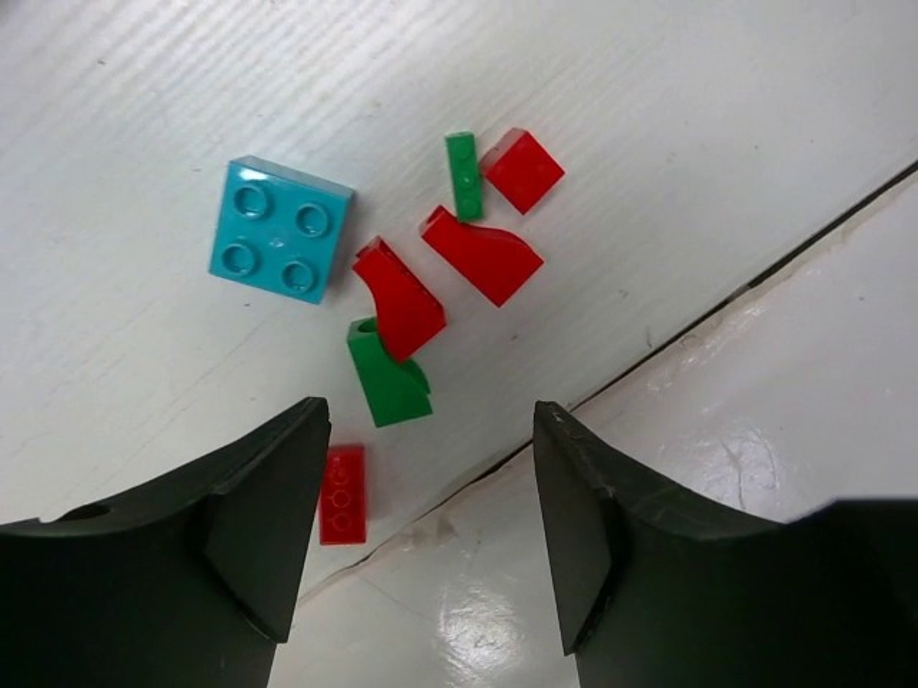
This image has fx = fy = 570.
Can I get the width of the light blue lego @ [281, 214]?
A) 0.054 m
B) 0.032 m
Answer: B
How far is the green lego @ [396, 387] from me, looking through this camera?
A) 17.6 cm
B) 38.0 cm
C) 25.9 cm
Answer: A
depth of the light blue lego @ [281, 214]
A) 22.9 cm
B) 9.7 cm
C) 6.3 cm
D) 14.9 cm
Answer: D
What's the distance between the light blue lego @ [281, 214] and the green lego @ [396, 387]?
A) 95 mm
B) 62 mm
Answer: B
